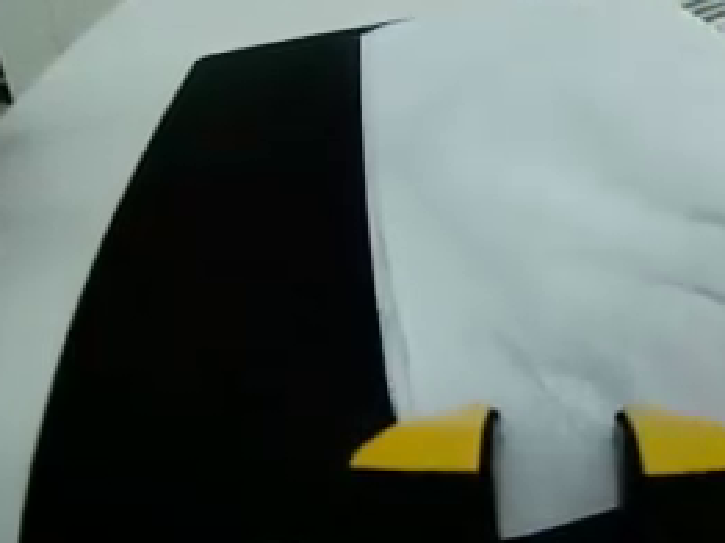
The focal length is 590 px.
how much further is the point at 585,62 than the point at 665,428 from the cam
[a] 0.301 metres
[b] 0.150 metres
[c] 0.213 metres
b
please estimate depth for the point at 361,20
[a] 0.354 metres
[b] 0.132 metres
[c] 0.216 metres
a
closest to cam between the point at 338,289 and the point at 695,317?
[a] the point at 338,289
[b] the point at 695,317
b
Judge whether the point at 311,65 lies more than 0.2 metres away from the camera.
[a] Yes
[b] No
a
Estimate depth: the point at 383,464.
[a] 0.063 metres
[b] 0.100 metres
b
